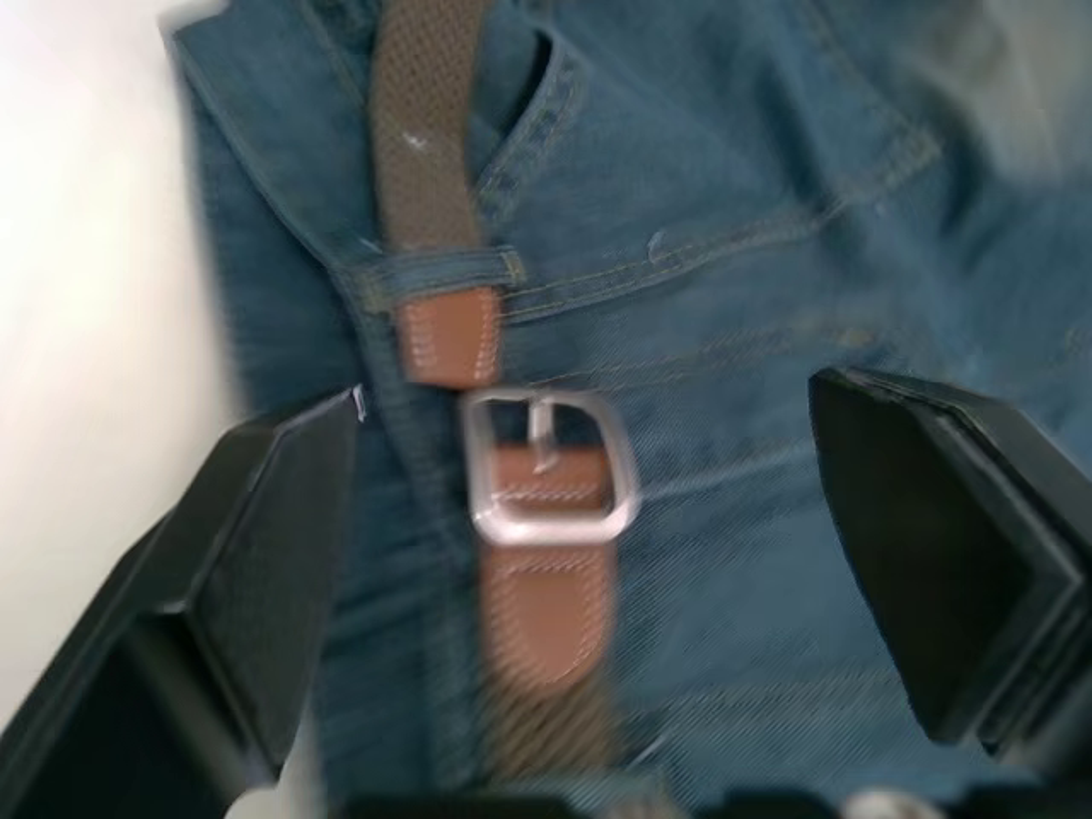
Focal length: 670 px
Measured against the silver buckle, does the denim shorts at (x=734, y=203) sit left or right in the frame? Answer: right
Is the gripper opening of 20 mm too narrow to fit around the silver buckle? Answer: yes
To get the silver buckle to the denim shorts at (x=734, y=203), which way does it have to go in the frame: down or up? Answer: up
